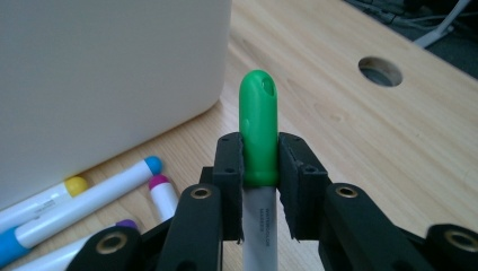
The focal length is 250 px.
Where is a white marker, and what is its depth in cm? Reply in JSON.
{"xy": [28, 209], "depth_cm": 14.8}
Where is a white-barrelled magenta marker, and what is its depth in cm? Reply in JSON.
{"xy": [161, 189], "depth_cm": 16.4}
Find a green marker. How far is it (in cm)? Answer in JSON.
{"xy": [257, 93], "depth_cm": 10.1}
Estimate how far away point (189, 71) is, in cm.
16.0
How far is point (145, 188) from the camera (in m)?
0.176
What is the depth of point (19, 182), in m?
0.142
